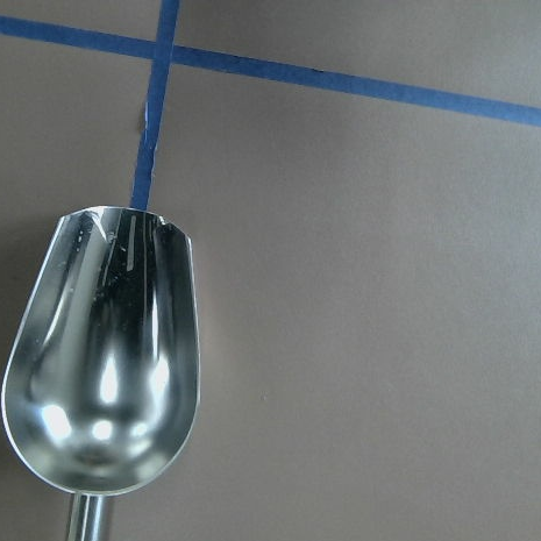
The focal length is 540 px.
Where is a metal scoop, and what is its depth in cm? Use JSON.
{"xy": [101, 386], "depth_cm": 28.2}
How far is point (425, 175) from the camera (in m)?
0.315
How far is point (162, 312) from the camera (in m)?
0.290
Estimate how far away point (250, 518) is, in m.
0.319
